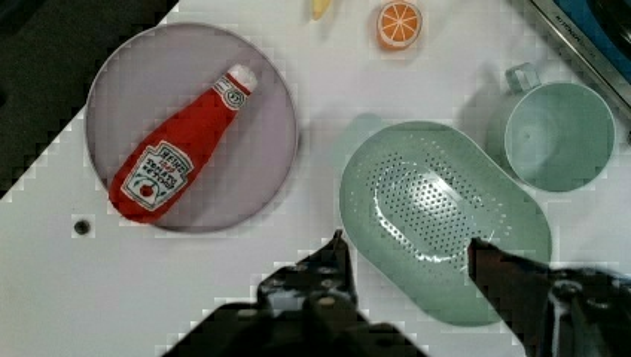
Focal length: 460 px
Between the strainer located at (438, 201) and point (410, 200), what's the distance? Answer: Straight line: 1.3 in.
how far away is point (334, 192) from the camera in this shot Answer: Looks like 22.5 in.
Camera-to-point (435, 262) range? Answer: The depth is 21.1 in.
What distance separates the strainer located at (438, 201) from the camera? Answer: Its depth is about 21.2 in.
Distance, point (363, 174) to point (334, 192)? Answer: I get 2.2 in.
